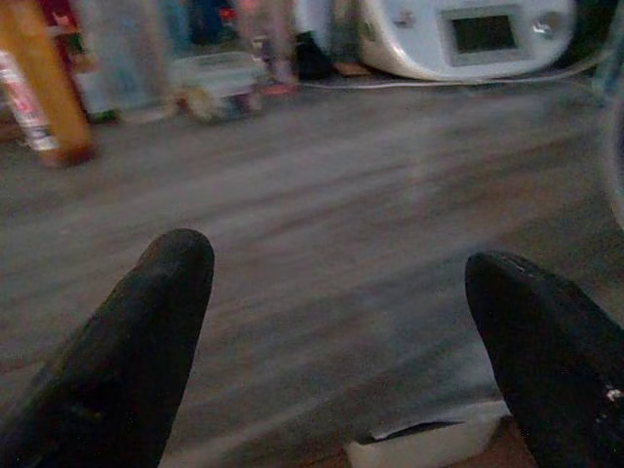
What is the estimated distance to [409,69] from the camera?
1.708ft

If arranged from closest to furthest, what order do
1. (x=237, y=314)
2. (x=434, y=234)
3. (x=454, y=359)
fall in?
(x=454, y=359)
(x=237, y=314)
(x=434, y=234)

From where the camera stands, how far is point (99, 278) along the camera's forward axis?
0.242 metres

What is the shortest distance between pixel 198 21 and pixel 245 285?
534 mm

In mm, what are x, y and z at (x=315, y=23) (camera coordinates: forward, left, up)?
(625, 1, 327)

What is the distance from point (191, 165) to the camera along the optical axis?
14.59 inches

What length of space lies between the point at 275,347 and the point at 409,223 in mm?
125

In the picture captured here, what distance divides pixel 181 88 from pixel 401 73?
292 mm

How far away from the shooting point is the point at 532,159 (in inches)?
12.78

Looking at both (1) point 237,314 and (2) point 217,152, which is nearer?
(1) point 237,314

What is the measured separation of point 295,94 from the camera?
0.539 metres

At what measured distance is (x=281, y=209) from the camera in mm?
290

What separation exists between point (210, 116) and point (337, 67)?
265mm

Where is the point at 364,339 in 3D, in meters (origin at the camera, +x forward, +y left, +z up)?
(0.185, -0.023, -0.050)

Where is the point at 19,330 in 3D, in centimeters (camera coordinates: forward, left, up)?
(21.2, 15.8, -5.3)

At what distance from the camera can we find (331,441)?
0.489 feet

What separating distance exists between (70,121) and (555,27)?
58.3cm

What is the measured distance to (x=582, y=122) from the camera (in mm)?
381

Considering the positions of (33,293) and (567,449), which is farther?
(33,293)

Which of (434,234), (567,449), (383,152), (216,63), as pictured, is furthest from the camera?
(216,63)

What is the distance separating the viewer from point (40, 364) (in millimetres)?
192

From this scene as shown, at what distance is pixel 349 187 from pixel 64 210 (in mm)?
230

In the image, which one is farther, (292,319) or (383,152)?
(383,152)
